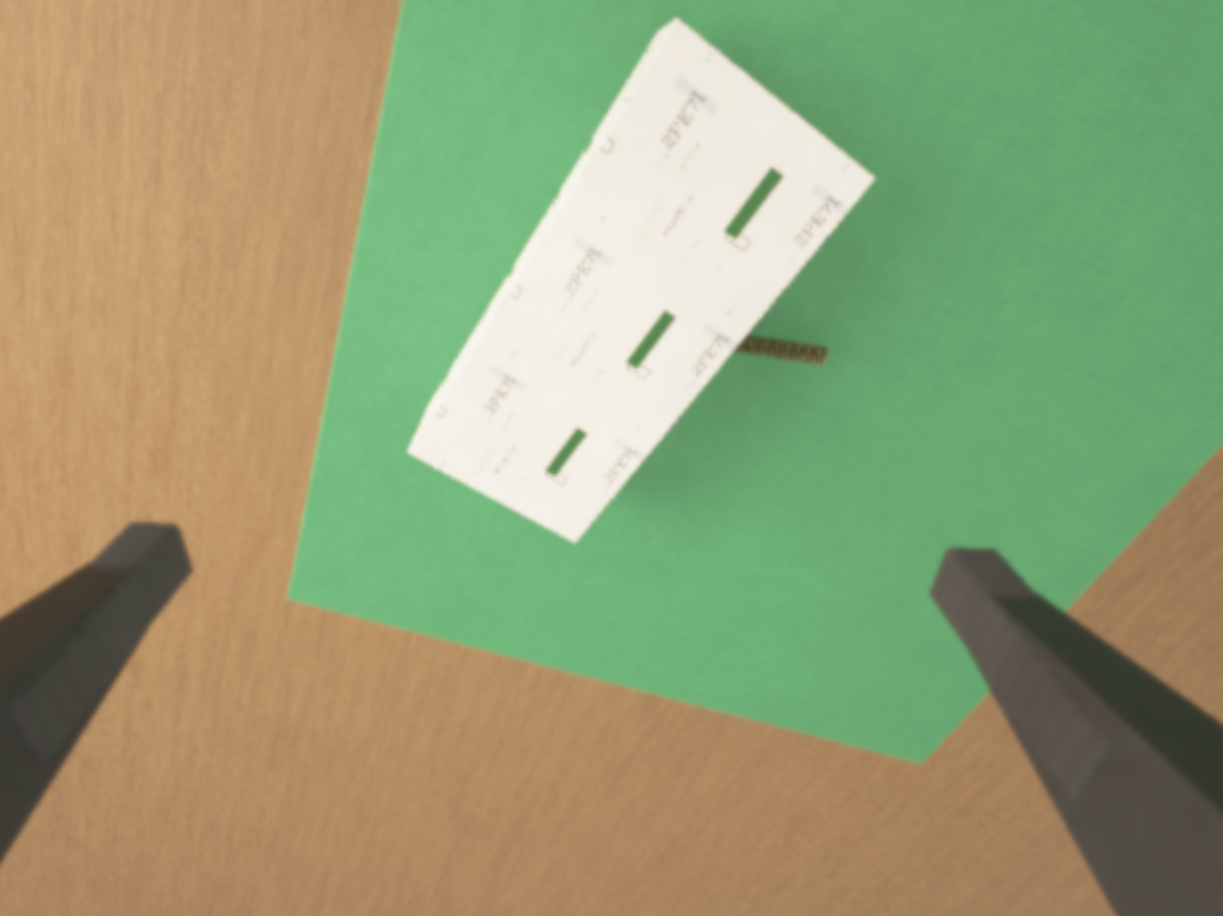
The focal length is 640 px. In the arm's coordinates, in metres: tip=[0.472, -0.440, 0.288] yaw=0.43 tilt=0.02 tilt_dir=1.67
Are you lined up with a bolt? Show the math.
Bolt: pixel (782, 350)
Going straight down, the gripper lands at: (565, 236)
Offset right in the image ≈ 0.134 m
Offset up in the image ≈ -0.074 m
Image right, in the arm's axes = (cos(yaw), sin(yaw)) = (cos(0.43), sin(0.43)) = (0.909, 0.417)
Image up, in the arm's axes = (-sin(yaw), cos(yaw)) = (-0.417, 0.909)
Move = offset right × image right + offset up × image up = 0.134 × (0.909, 0.417) + (-0.074) × (-0.417, 0.909) = (0.153, -0.011) m
Target = tip + move = (0.472, -0.440) + (0.153, -0.011) = (0.625, -0.451) m
Length of the move = √(0.153² + (-0.011)²) = 0.153 m
Lined up (within 0.02 m)? 0.153 ≥ 0.02, so no
